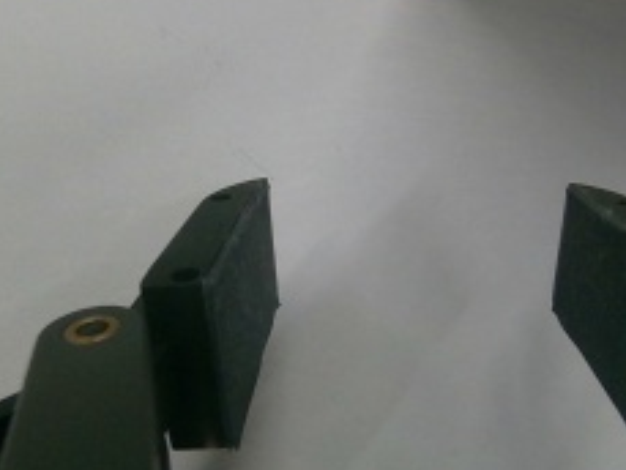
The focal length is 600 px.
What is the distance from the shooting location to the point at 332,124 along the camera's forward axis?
15.2 cm

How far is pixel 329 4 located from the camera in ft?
0.573

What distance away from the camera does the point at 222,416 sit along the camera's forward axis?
0.255 feet

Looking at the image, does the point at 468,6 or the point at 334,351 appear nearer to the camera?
the point at 334,351

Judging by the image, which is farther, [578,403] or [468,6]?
[468,6]

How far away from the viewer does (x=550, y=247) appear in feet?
0.469

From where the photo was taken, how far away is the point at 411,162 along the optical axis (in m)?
0.150

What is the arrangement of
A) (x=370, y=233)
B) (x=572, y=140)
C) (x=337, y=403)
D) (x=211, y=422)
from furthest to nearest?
(x=572, y=140) > (x=370, y=233) > (x=337, y=403) > (x=211, y=422)

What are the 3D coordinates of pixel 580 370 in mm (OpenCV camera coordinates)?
(60, 30, 127)

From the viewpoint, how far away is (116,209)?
13.1 cm

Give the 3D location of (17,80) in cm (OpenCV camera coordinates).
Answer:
(-6.7, -3.5, 14.5)

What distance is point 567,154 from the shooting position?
0.524 feet

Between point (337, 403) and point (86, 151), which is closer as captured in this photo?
point (337, 403)

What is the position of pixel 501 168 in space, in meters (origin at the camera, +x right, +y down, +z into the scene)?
(0.050, -0.018, 0.153)

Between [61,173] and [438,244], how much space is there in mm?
85

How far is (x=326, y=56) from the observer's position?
0.538 ft

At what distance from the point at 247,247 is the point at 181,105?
0.068 metres

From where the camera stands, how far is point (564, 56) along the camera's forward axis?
7.12 inches

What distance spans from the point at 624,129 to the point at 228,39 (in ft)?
0.384

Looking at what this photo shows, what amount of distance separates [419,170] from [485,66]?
0.156 feet

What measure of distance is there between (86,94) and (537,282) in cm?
11.5

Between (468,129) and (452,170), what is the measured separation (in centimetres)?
1.6

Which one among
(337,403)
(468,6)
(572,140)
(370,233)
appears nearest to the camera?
(337,403)
